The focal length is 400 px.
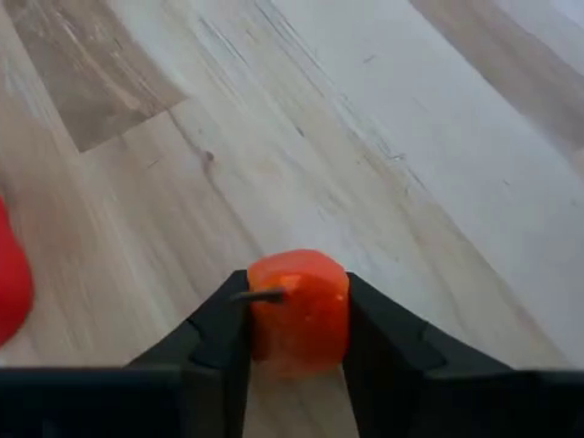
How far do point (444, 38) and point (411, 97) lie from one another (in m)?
0.030

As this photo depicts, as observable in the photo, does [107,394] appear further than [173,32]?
No

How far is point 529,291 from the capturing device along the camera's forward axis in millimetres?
118

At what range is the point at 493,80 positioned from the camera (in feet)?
0.466

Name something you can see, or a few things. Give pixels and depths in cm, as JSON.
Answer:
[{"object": "small orange-red fruit", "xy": [296, 319], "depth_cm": 8.7}, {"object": "wooden table", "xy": [391, 134], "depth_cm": 13.3}]

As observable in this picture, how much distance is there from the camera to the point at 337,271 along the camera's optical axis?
0.092m

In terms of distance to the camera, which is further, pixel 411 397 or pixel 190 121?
pixel 190 121

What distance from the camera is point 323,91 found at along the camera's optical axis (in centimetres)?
13.7

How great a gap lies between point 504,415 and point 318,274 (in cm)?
4.9

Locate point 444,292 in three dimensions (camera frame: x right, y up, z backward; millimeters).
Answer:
(43, -21, -117)

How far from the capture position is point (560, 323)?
0.116 m

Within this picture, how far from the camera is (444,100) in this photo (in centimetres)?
13.8

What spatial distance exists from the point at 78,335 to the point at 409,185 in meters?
0.108

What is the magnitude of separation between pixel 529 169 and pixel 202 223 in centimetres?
10.4

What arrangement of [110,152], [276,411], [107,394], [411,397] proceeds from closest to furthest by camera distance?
[107,394]
[411,397]
[276,411]
[110,152]

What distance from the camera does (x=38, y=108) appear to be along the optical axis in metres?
0.129

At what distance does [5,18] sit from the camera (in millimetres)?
141

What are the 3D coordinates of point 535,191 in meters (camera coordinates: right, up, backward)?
(0.075, 0.009, -0.129)
